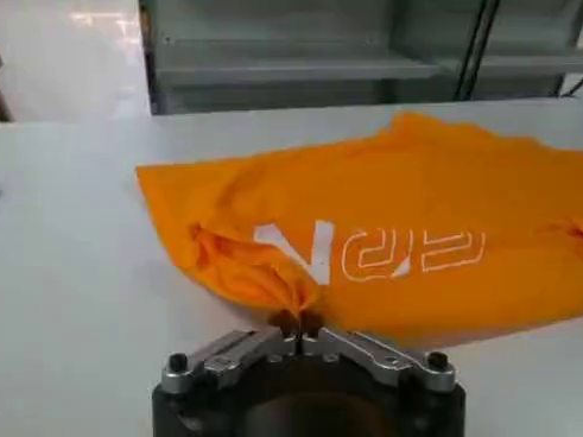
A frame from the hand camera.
Question: What's the depth of point (163, 317) in this frame in inches?
Answer: 9.9

Question: What's the z-distance of point (420, 86) from the camera in inches?
Answer: 57.0

Question: Between point (151, 302) and point (11, 358), what's closest to the camera?
Answer: point (11, 358)

